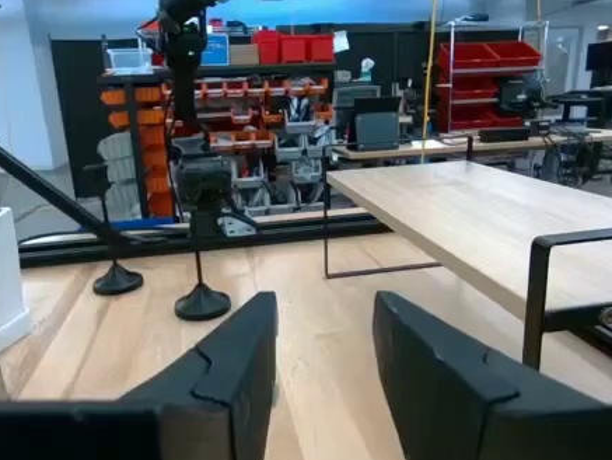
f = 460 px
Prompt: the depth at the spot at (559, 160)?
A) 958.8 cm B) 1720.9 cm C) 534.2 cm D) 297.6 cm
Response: D)

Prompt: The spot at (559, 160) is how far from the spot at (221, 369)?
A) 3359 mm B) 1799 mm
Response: A)

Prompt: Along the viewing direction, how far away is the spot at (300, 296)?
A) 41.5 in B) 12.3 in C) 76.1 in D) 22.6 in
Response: D)

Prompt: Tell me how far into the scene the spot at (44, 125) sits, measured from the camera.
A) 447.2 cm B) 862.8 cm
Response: A)

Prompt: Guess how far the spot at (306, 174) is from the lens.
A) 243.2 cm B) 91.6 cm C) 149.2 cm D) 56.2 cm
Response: A)

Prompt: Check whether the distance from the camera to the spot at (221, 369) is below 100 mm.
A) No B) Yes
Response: B)

